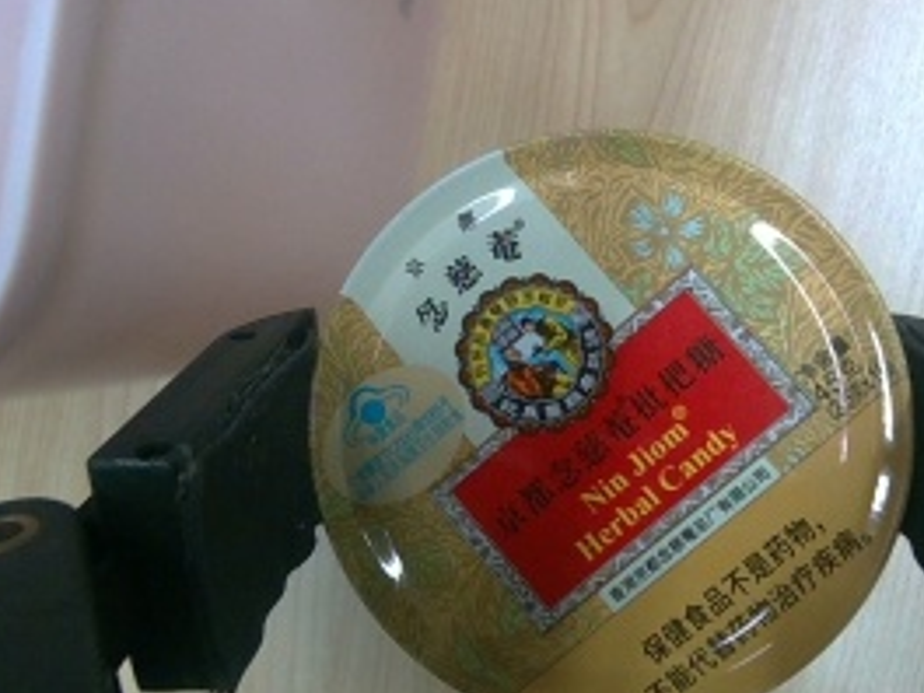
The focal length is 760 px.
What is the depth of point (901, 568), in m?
0.180
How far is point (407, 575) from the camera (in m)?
0.087
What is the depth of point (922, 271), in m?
0.180
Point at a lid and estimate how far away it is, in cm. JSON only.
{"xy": [614, 432], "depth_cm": 8.3}
